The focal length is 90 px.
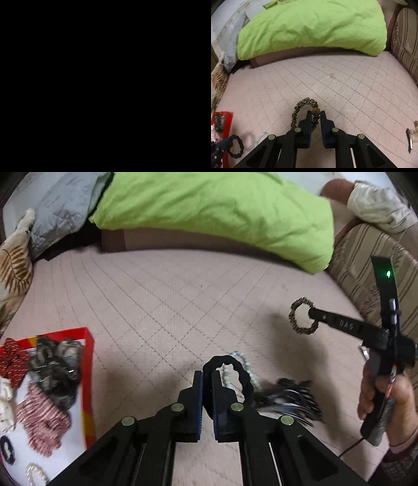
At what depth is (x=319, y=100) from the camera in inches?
7.69

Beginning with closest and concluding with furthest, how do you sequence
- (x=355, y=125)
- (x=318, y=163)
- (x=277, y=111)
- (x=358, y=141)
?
(x=358, y=141), (x=318, y=163), (x=355, y=125), (x=277, y=111)

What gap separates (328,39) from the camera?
25.1 cm

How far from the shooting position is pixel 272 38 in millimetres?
259

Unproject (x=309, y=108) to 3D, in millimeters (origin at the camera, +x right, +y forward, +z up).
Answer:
(-11, 188, -55)

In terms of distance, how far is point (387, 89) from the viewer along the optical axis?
0.563 feet

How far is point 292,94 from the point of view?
0.728ft

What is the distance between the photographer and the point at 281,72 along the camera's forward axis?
0.999 ft

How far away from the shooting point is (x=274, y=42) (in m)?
0.271

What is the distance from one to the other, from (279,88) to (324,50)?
0.235m

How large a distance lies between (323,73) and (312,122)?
16.6 centimetres

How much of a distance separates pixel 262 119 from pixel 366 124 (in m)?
0.251

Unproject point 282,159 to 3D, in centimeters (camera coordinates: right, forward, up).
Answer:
(-2.3, 3.8, -5.2)

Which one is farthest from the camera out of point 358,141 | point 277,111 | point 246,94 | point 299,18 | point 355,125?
point 246,94

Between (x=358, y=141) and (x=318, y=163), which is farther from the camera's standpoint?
(x=318, y=163)

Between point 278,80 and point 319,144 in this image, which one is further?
point 278,80

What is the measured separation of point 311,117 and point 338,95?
11.0 cm

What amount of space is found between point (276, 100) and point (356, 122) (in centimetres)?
21.0

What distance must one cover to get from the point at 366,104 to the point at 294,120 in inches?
6.02

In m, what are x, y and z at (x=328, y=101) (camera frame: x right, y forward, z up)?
(0.031, 0.188, -0.040)

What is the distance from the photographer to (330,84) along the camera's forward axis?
221mm

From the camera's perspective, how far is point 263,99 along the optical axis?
9.05 inches
